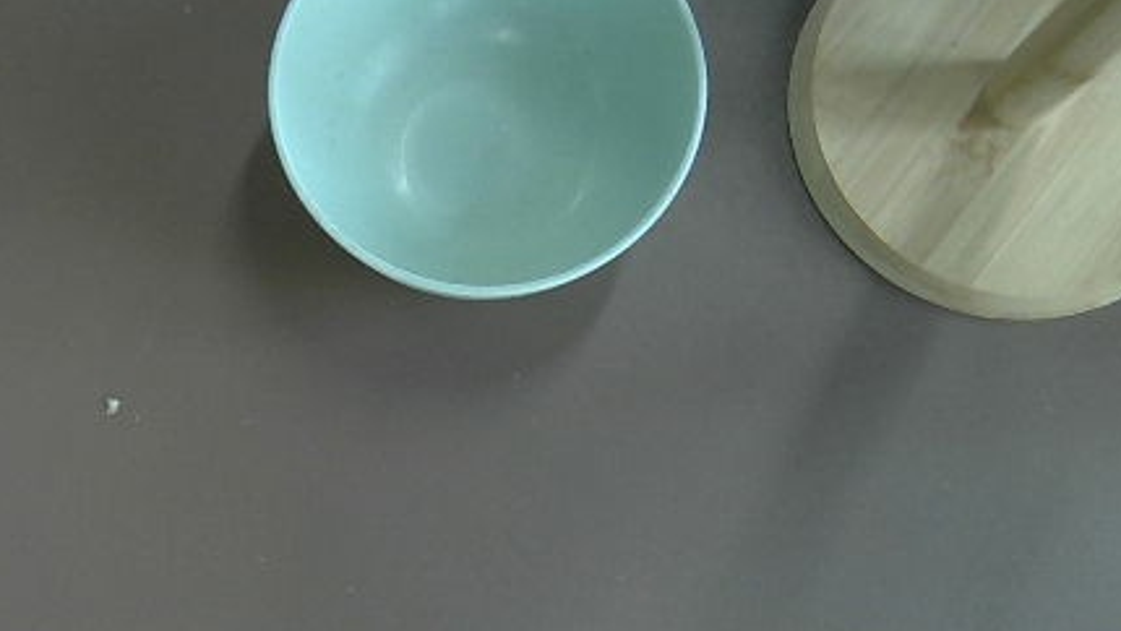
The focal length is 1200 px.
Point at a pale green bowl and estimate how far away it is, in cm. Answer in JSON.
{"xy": [486, 61], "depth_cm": 41.4}
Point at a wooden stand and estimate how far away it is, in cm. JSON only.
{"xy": [1007, 66], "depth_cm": 39.0}
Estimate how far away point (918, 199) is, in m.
0.41
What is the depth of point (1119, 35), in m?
0.34
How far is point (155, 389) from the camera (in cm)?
41.9
